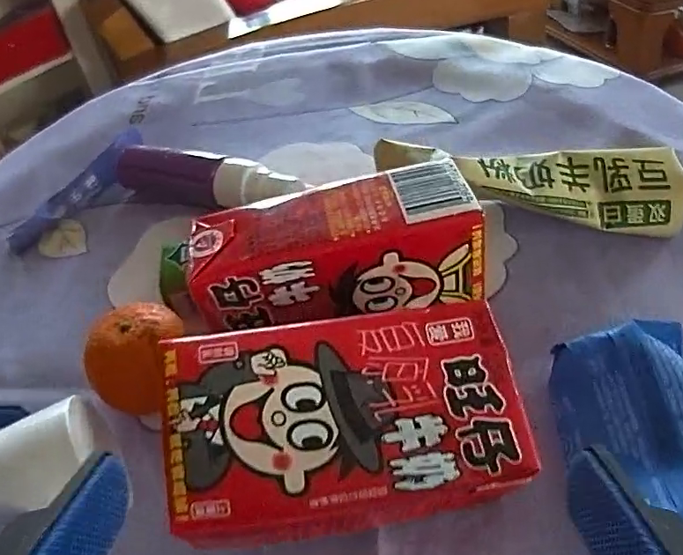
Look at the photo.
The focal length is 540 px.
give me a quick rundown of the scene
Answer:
A round table with a patterned cloth holds two red cartons with cartoon faces, one lying partly in front of the other. Around them are a round citrus fruit, a yellowish packet, a purple and white tube-like item and some blue packaging. Two blue textured gripper tips show at the bottom corners.
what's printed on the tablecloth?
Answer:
It has pale flower and leaf shapes on it.
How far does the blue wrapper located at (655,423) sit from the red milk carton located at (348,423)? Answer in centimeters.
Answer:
8.6 centimetres
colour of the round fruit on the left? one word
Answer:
Orange
